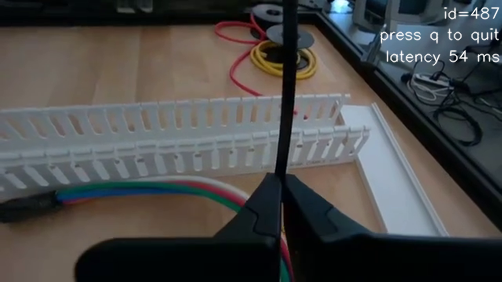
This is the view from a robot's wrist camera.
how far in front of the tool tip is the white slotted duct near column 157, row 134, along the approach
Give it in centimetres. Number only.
13.1
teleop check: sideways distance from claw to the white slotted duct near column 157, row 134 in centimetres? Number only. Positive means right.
-10.0
